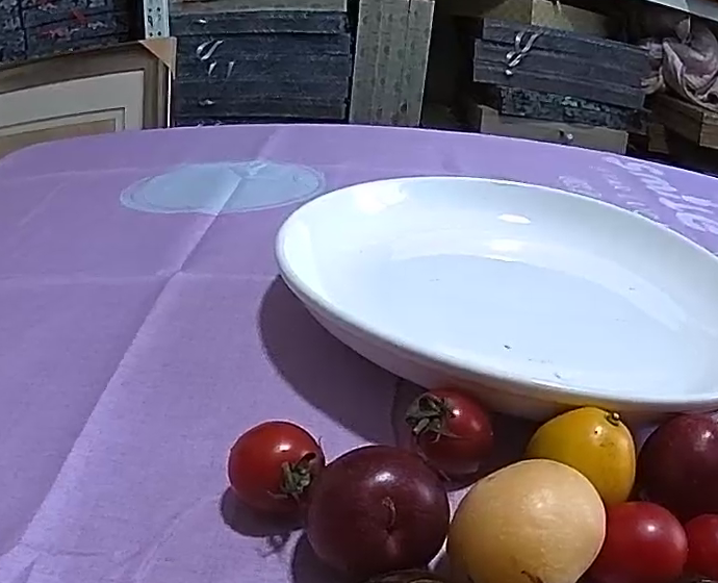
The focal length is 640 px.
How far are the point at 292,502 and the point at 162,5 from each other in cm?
140.4

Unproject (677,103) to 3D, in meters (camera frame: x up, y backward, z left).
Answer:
(0.488, -1.346, -0.737)

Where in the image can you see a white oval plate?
[533, 375]

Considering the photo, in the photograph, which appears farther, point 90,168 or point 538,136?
point 538,136

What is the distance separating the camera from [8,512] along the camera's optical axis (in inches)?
7.42

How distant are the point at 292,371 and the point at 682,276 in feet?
0.793

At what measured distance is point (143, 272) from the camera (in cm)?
36.6

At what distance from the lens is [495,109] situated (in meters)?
1.388

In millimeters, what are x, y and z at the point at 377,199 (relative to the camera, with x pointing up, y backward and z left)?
(57, -390, -11)

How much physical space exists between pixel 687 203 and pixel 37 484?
63.0cm

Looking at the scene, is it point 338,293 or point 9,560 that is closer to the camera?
point 9,560

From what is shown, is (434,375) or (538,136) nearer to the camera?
(434,375)

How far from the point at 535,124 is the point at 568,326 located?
3.884 ft

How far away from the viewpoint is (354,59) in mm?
1388

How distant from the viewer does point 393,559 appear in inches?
6.13

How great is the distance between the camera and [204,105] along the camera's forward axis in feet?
4.629

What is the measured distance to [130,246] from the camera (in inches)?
15.85

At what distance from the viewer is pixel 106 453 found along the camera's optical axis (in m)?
0.220
